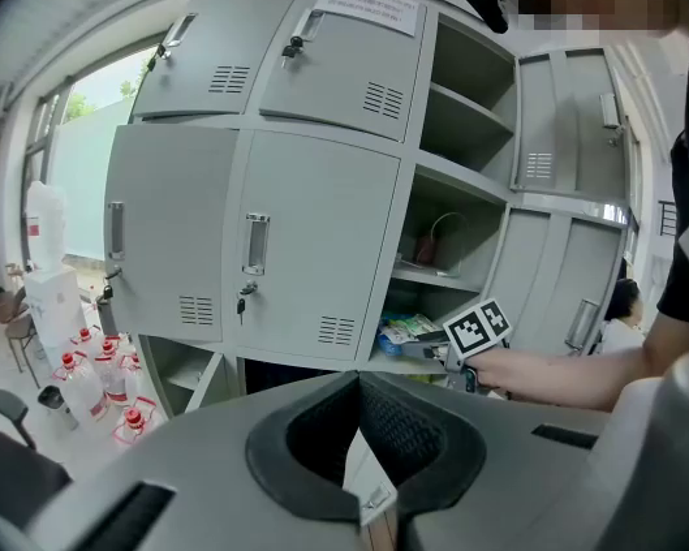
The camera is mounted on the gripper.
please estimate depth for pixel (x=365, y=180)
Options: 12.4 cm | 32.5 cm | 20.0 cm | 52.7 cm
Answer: 32.5 cm
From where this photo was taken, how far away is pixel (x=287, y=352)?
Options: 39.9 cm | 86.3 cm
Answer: 39.9 cm
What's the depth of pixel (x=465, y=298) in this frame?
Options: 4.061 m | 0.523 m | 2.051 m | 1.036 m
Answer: 0.523 m
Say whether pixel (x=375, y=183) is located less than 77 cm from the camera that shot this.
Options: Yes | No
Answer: Yes
